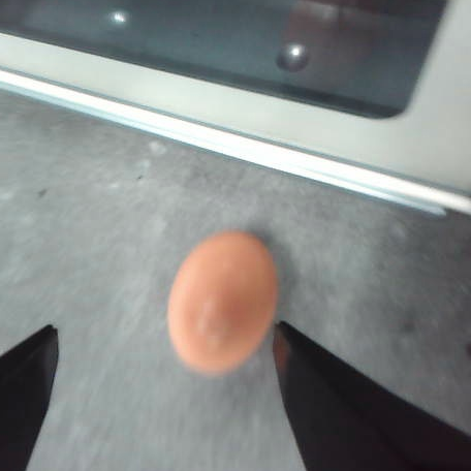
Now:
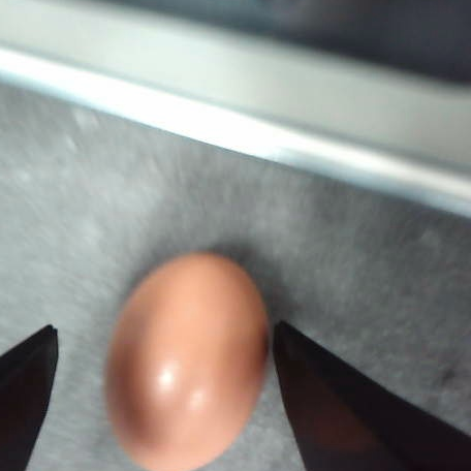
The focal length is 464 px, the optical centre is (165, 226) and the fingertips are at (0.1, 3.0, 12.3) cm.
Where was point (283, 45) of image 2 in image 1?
[295, 98]
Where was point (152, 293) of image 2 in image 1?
[196, 263]
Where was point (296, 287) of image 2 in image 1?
[302, 263]
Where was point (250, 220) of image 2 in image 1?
[270, 217]
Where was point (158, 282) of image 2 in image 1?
[201, 255]
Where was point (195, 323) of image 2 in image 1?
[227, 274]
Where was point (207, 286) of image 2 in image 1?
[236, 251]
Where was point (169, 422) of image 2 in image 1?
[209, 336]
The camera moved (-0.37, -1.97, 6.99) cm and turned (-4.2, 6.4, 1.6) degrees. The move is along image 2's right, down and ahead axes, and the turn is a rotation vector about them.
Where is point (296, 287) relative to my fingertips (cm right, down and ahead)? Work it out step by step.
Match in image 1: (302, 263)
Lens distortion: small
With the camera's turn undone = (302, 263) rotated by (4.2, -6.4, -1.6) degrees = (247, 225)
Disparity in y = 225 - 287 = -62 px
Pixels from centre = 225 - 226 = -1 px
Depth = (focal length × move down - pixels from centre × move ahead) / disparity = (464 × (-1.97) - (-1) × 6.99) / (-62) = (-914.08 - (-6.99)) / (-62) = -907.09 / (-62) = 14.6 cm
Right of the camera = (x - centre x) × depth / focal length = (296 - 165) × 14.6 / 464 = 4.1 cm
Down from the camera = (y - centre y) × depth / focal length = (287 - 226) × 14.6 / 464 = 1.9 cm
Offset = (right, down, depth) - fingertips = (4.1, 1.9, 14.6) - (0.1, 3.0, 12.3) = (4.0, -1.1, 2.3) cm
Would closing now pinch that exact spot? no
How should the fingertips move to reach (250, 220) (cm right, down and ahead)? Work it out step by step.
Match in image 1: (270, 217)
Lens distortion: small
With the camera's turn undone = (270, 217) rotated by (4.2, -6.4, -1.6) degrees = (216, 181)
Disparity in y = 181 - 220 = -39 px
Pixels from centre = 181 - 226 = -45 px
Depth = (focal length × move down - pixels from centre × move ahead) / disparity = (464 × (-1.97) - (-45) × 6.99) / (-39) = (-914.08 - (-314.55)) / (-39) = -599.53 / (-39) = 15.4 cm
Right of the camera = (x - centre x) × depth / focal length = (250 - 165) × 15.4 / 464 = 2.8 cm
Down from the camera = (y - centre y) × depth / focal length = (220 - 226) × 15.4 / 464 = -0.2 cm
Offset = (right, down, depth) - fingertips = (2.8, -0.2, 15.4) - (0.1, 3.0, 12.3) = (2.7, -3.2, 3.1) cm
Would closing now pinch that exact spot? no
